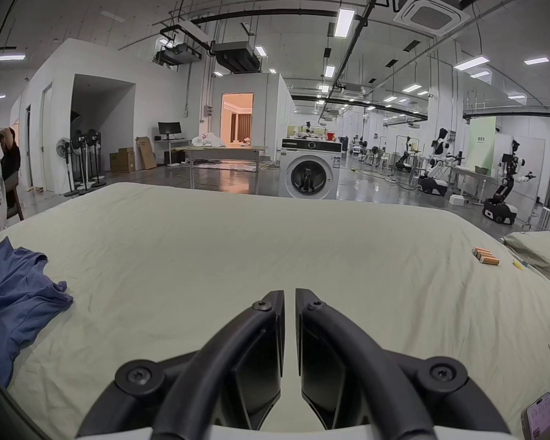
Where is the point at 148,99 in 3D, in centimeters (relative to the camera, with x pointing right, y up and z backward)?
(-361.1, 323.4, -439.7)

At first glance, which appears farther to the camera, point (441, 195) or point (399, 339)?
point (441, 195)

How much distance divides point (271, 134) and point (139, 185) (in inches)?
238.12

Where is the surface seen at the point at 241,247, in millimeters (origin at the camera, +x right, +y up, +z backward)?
(-85, -69, -517)

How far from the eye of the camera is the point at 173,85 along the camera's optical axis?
16.904ft

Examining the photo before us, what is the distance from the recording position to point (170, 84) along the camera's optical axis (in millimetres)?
4999

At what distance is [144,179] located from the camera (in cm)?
382.4

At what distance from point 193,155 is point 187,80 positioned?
216.53 inches

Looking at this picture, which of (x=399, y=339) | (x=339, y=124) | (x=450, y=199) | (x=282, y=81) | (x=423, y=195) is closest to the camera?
(x=399, y=339)

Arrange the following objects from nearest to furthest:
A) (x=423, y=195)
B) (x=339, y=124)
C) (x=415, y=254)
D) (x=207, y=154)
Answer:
(x=415, y=254) → (x=207, y=154) → (x=423, y=195) → (x=339, y=124)

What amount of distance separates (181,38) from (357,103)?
6605mm

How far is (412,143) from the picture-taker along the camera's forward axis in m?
6.32

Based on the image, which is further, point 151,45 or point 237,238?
point 151,45

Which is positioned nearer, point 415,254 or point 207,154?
point 415,254

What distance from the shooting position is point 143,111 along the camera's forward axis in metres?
4.38

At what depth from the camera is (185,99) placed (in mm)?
5615

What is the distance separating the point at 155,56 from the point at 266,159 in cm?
507.6

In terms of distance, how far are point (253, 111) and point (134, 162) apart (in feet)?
13.42

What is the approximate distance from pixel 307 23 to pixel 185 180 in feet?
21.93

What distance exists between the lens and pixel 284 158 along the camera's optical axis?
191.9 cm

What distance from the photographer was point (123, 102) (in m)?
3.97

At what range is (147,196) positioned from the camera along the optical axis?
0.85m

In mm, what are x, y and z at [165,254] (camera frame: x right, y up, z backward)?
(-265, -87, -454)
